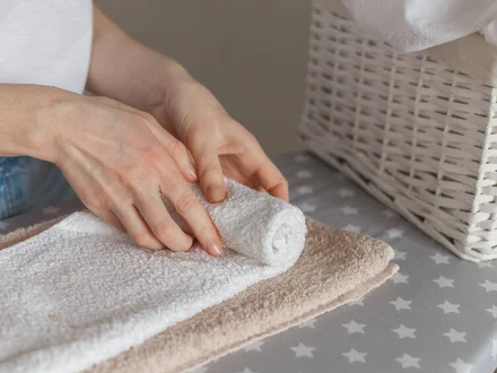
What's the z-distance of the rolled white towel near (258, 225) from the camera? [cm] Estimated at 81.7 centimeters.
